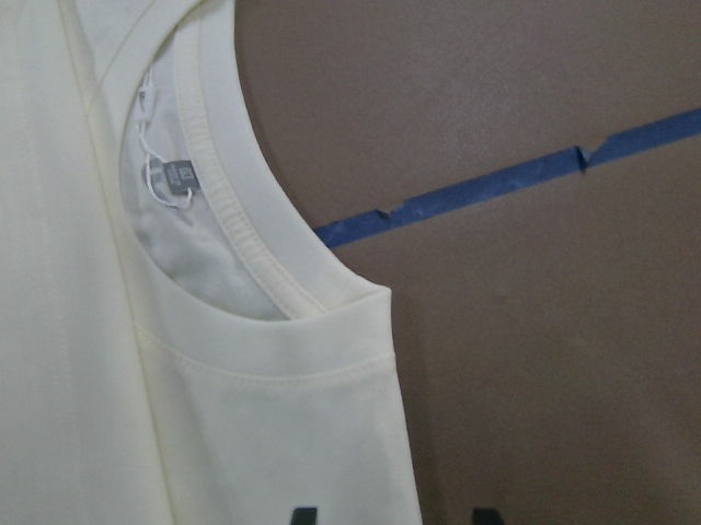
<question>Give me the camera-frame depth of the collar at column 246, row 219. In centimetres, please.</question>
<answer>Looks like 20.1 centimetres.</answer>
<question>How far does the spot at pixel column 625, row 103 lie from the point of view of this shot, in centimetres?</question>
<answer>That's 19.3 centimetres.</answer>
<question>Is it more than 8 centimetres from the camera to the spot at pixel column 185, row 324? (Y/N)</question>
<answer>Y</answer>
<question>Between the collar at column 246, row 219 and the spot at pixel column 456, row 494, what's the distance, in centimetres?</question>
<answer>It's about 12.4 centimetres.</answer>
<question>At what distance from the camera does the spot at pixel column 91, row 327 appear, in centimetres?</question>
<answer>Roughly 19.6 centimetres.</answer>
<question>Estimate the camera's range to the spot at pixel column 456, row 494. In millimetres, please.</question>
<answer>Roughly 159 millimetres from the viewpoint.</answer>
